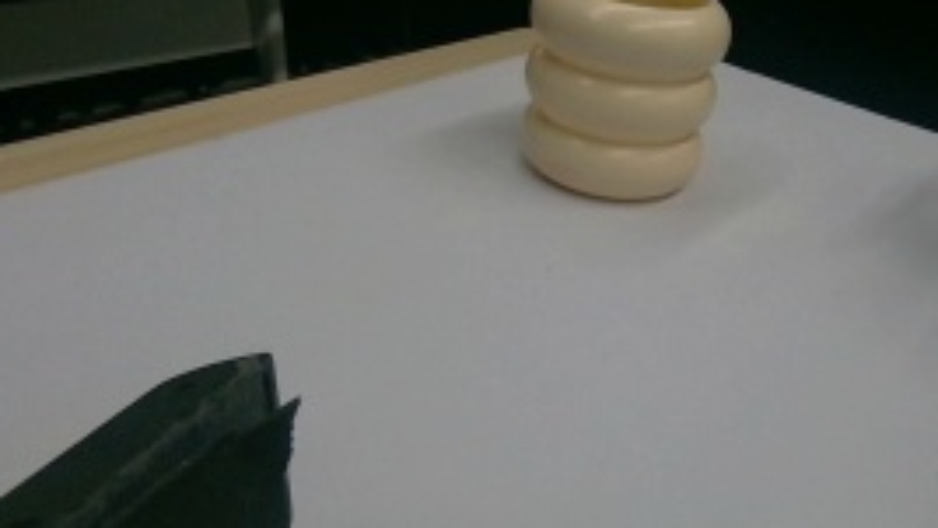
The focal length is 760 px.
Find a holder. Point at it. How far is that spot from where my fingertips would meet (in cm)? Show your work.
Where the fingertips would meet: at (657, 375), depth ≈ 11.2 cm
Holder: at (628, 82), depth ≈ 36.5 cm
Forward = object depth - fingertip depth = 36.5 - 11.2 = 25.3 cm
Right of the fingertips ≈ 1.0 cm
Down from the fingertips ≈ -12.7 cm
Total distance = √(forward² + right² + down²) = √(25.3² + 1.0² + (-12.7)²) = 28.3 cm
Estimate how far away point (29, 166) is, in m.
0.396
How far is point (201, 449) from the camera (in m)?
0.070
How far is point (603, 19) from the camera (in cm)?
35.0
